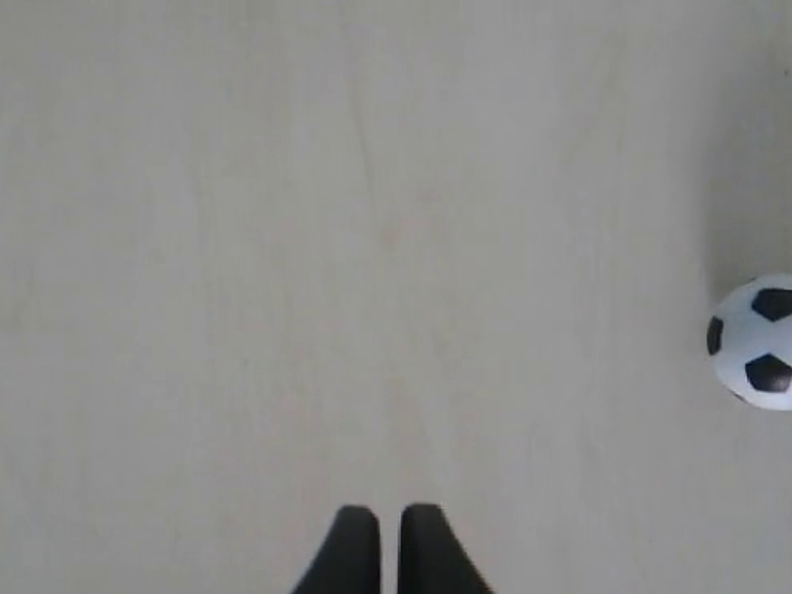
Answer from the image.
In the end effector's own frame, reaching the ball located at (778, 337) takes a move of 9.6 cm to the right, 0.7 cm up and 8.3 cm forward.
